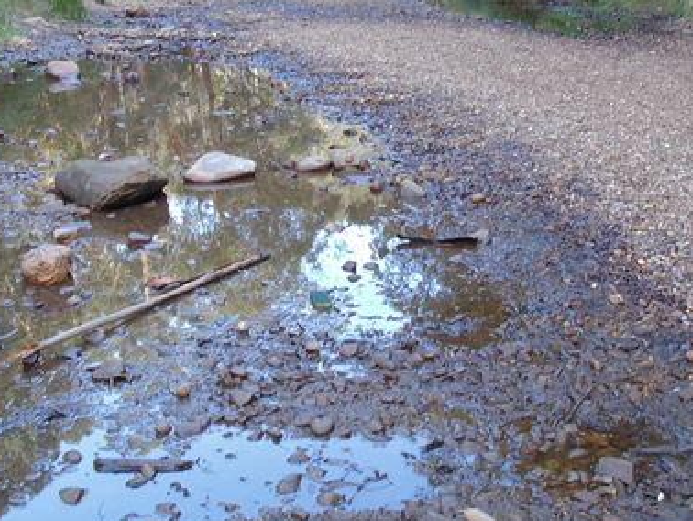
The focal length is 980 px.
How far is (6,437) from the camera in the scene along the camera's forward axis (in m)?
3.50

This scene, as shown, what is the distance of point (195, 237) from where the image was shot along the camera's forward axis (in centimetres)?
568

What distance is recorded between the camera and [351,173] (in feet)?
22.6

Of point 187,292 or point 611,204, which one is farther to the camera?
point 611,204

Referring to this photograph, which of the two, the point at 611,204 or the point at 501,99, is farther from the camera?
the point at 501,99

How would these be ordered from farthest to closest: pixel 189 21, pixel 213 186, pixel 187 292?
pixel 189 21
pixel 213 186
pixel 187 292

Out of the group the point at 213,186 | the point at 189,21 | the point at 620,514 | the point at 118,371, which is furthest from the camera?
the point at 189,21

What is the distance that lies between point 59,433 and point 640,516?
1.97 m

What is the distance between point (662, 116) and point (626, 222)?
2.67m

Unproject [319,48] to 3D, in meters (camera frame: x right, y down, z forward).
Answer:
(-0.35, -2.78, 12.76)

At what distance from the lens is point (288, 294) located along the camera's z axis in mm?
4813

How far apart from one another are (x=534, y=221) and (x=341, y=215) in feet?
3.86

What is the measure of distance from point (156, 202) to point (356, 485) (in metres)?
3.47

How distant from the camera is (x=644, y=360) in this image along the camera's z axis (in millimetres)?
3952

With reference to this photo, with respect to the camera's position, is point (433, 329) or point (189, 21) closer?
point (433, 329)

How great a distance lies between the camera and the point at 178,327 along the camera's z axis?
4.41 m

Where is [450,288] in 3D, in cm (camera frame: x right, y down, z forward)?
(51, 13, 484)

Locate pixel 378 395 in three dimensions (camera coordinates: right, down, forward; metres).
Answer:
(0.12, 0.51, 3.79)

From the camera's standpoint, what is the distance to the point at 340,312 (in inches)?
181

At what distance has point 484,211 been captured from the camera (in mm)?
5905

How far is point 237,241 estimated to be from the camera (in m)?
5.61

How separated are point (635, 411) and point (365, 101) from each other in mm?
6064

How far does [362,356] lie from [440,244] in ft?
4.80
